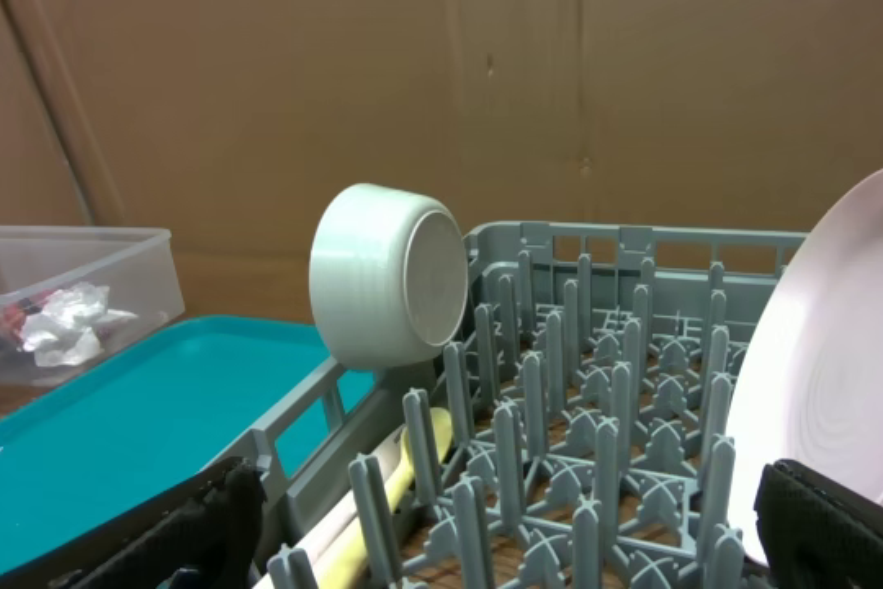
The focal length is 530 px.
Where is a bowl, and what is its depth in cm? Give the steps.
Position in the image: (388, 254)
Endpoints: (388, 188), (388, 367)
Size in pixels = 367 - 188 = 179 px
True size ≈ 10.3 cm
Distance = focal length * true size / size in pixels = 530 * 10.3 / 179 = 30.5 cm
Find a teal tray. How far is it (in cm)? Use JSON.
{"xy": [129, 427], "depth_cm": 42.2}
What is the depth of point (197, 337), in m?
0.56
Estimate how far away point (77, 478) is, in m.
0.37
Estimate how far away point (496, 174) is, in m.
0.63
